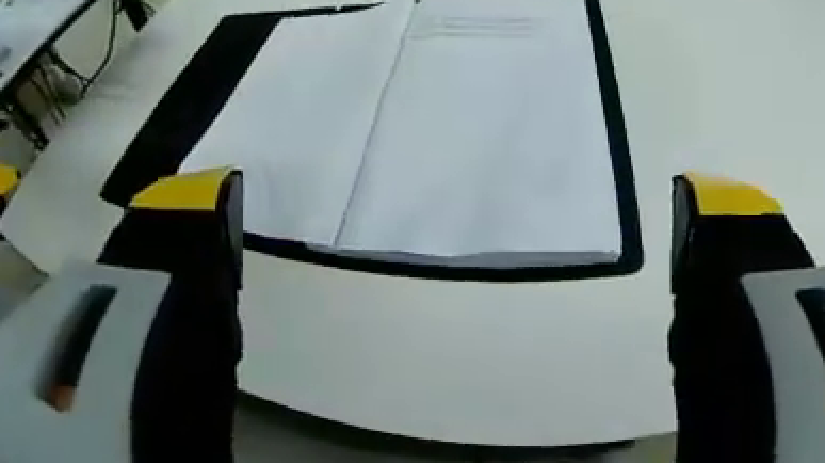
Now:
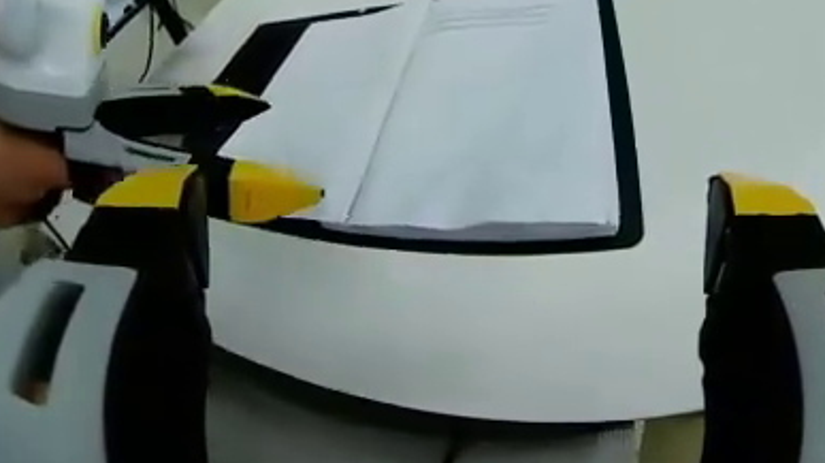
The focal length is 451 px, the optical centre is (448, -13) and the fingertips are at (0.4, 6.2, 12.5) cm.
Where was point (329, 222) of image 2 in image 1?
[316, 244]
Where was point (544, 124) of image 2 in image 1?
[540, 146]
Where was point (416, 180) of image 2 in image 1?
[410, 201]
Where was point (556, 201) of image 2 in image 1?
[557, 228]
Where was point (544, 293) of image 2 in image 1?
[547, 320]
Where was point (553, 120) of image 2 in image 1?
[550, 141]
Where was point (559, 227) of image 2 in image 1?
[562, 255]
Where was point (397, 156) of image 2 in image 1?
[387, 174]
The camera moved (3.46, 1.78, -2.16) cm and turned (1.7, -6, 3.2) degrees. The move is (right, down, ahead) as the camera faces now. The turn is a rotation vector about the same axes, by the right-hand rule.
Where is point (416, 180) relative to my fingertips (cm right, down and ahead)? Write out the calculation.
Match in image 1: (410, 201)
Lens distortion: large, but it has little effect on this depth
With the camera's turn undone = (410, 201) rotated by (-1.7, 6, -3.2) degrees = (470, 218)
Disparity in x = 470 − 416 = 54 px
Pixels from centre = 470 − 448 = 22 px
Depth = (focal length × move right − pixels from centre × move ahead) / disparity = (451 × 3.46 − 22 × (-2.16)) / 54 = (1560.46 − (-47.52)) / 54 = 1607.98 / 54 = 29.8 cm
Right of the camera ≈ -2.3 cm
Down from the camera ≈ 13.6 cm
From the fingertips = (right, down, depth) − fingertips = (-2.3, 13.6, 29.8) − (0.4, 6.2, 12.5) = (-2.7, 7.4, 17.3) cm
If I closed now, would that point be between the fingertips? no
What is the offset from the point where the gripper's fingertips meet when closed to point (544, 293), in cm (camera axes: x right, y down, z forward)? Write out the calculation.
Match in image 1: (547, 320)
Lens distortion: too large to triangulate
Depth ≈ 21.6 cm
Right of the camera ≈ 5.6 cm
Down from the camera ≈ 17.9 cm
From the fingertips = (right, down, depth) − fingertips = (5.6, 17.9, 21.6) − (0.4, 6.2, 12.5) = (5.2, 11.7, 9.1) cm
If I closed now, would that point be between the fingertips? no
